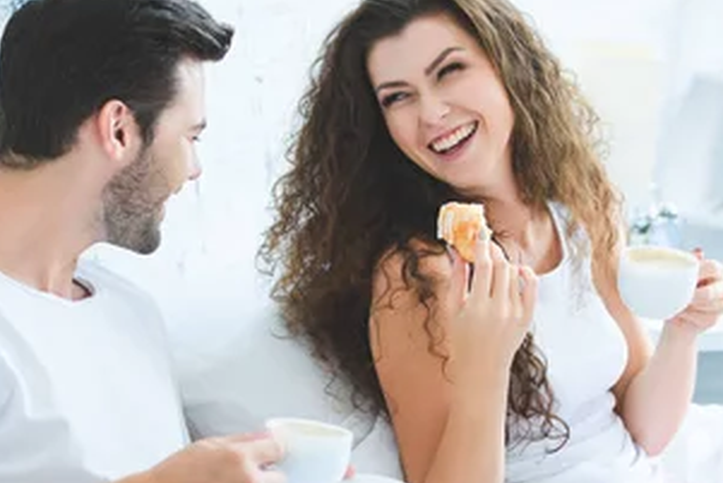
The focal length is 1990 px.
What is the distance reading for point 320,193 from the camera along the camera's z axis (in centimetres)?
234

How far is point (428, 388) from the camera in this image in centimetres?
215

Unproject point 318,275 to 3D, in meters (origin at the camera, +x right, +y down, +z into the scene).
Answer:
(-0.05, 0.04, 2.27)

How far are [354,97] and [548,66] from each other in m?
0.24

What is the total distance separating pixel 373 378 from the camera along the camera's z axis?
2.22 meters

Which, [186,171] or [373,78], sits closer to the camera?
[186,171]

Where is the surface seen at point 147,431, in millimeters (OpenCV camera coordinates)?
(-206, 183, 1905)

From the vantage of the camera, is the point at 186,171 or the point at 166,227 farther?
the point at 166,227

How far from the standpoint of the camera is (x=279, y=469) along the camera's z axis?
1714 millimetres

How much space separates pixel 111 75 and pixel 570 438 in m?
0.76

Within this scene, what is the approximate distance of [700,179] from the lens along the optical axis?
14.2ft

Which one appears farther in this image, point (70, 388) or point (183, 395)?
point (183, 395)

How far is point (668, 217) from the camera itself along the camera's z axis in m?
3.52

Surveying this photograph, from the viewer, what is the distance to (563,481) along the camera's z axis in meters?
2.27

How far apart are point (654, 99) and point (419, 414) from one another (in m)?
1.23

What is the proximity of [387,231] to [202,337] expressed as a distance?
9.9 inches

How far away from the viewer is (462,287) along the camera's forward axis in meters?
2.06

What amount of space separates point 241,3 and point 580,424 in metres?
0.72

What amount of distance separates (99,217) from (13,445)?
0.23m

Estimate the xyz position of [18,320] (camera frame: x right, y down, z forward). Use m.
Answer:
(-0.31, 0.07, 1.78)

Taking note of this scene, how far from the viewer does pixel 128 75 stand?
1.85m

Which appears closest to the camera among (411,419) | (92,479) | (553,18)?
(92,479)

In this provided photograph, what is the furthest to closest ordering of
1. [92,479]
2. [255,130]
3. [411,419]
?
1. [255,130]
2. [411,419]
3. [92,479]
